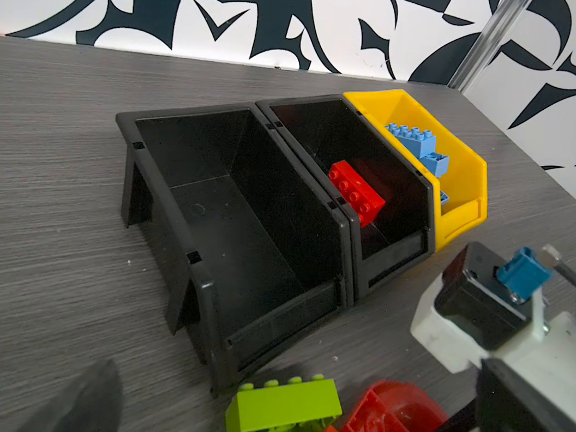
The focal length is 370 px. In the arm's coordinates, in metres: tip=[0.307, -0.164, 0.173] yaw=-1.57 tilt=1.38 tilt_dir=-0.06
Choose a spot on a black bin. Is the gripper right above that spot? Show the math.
Black bin: at (246, 232)
Spot straight below the gripper: below the image
Gap right in the image ≈ 0.010 m
Gap up in the image ≈ 0.187 m
Image right, in the arm's axes = (cos(yaw), sin(yaw)) = (cos(-1.57), sin(-1.57)) = (0.001, -1.000)
Image up, in the arm's axes = (-sin(yaw), cos(yaw)) = (1.000, 0.001)
Move = gap right · image right + gap up · image up = 0.010 · (0.001, -1.000) + 0.187 · (1.000, 0.001) = (0.187, -0.010) m
Goal = tip + move = (0.307, -0.164) + (0.187, -0.010) = (0.494, -0.174) m
Distance to move = √(0.187² + (-0.010)²) = 0.187 m
Lined up (within 0.02 m)? 0.187 ≥ 0.02, so no
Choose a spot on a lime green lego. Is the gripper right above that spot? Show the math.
Lime green lego: at (293, 409)
Spot straight below the gripper: below the image
Gap right in the image ≈ 0.046 m
Gap up in the image ≈ 0.046 m
Image right, in the arm's axes = (cos(yaw), sin(yaw)) = (cos(-1.57), sin(-1.57)) = (0.001, -1.000)
Image up, in the arm's axes = (-sin(yaw), cos(yaw)) = (1.000, 0.001)
Move = gap right · image right + gap up · image up = 0.046 · (0.001, -1.000) + 0.046 · (1.000, 0.001) = (0.046, -0.046) m
Goal = tip + move = (0.307, -0.164) + (0.046, -0.046) = (0.353, -0.210) m
Distance to move = √(0.046² + (-0.046)²) = 0.065 m
Lined up (within 0.02 m)? 0.065 ≥ 0.02, so no
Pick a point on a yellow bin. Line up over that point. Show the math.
Yellow bin: at (388, 107)
Spot straight below the gripper: below the image
Gap right in the image ≈ 0.165 m
Gap up in the image ≈ 0.387 m
Image right, in the arm's axes = (cos(yaw), sin(yaw)) = (cos(-1.57), sin(-1.57)) = (0.001, -1.000)
Image up, in the arm's axes = (-sin(yaw), cos(yaw)) = (1.000, 0.001)
Move = gap right · image right + gap up · image up = 0.165 · (0.001, -1.000) + 0.387 · (1.000, 0.001) = (0.387, -0.165) m
Goal = tip + move = (0.307, -0.164) + (0.387, -0.165) = (0.694, -0.329) m
Distance to move = √(0.387² + (-0.165)²) = 0.421 m
Lined up before moving (within 0.02 m)? 0.421 ≥ 0.02, so no
